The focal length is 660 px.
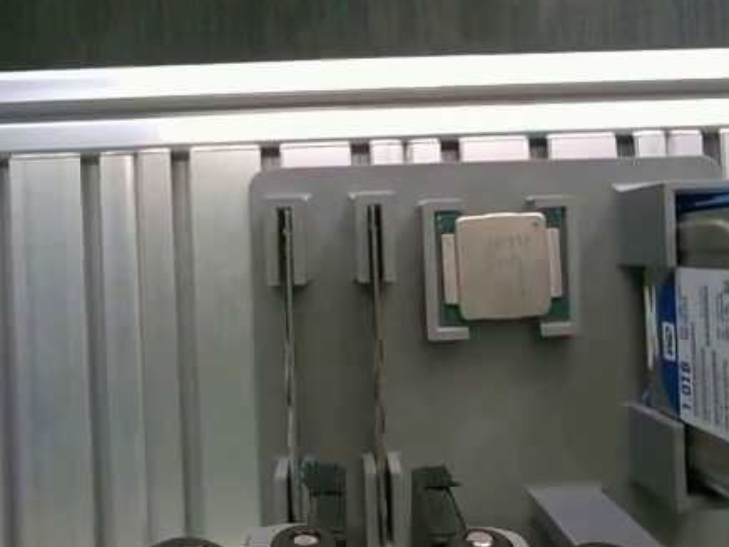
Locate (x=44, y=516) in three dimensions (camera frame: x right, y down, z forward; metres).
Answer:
(-0.140, 0.106, 0.288)

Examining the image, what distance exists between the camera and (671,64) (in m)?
0.298

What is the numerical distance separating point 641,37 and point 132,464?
3.822 ft

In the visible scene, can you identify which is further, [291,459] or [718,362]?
[291,459]

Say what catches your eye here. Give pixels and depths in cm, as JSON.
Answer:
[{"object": "ribbed metal counter", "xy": [14, 333], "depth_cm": 28.6}, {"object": "processor chip", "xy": [502, 266], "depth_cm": 27.3}, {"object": "grey holder", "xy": [482, 419], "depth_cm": 28.8}]

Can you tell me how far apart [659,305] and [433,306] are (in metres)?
0.092

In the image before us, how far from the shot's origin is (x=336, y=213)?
0.929ft

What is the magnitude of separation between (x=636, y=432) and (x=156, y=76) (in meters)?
0.260

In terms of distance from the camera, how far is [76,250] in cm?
28.6

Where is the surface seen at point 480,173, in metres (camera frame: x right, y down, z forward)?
(0.051, -0.044, 0.287)

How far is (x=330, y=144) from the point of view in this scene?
292 mm

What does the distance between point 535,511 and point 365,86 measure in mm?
198

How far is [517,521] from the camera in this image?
0.290 metres

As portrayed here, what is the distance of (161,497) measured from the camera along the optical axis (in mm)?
290

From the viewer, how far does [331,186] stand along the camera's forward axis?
0.930 ft

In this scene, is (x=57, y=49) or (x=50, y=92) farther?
(x=57, y=49)

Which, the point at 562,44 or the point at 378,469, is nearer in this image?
the point at 378,469

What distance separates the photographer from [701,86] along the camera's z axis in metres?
0.303
